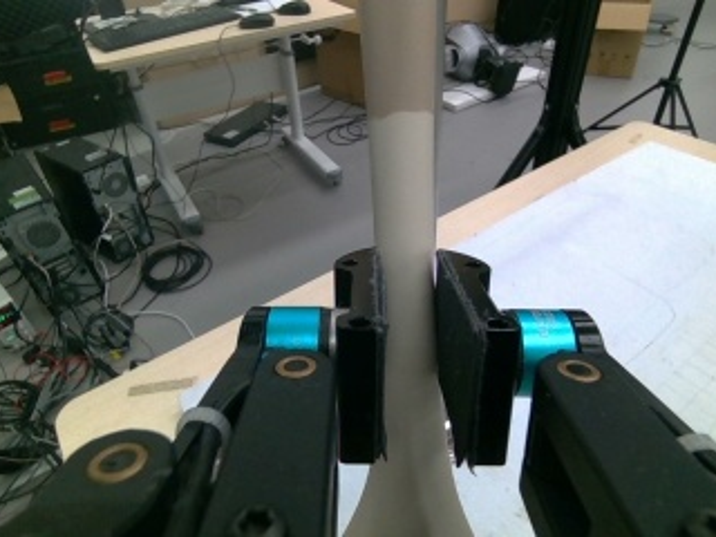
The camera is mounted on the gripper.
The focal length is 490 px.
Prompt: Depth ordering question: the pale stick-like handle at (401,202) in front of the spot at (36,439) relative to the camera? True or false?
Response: True

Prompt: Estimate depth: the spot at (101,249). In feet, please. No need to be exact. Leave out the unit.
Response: 5

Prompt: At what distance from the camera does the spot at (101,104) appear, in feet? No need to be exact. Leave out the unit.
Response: 8

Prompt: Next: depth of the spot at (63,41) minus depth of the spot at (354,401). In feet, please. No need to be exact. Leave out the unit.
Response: 7

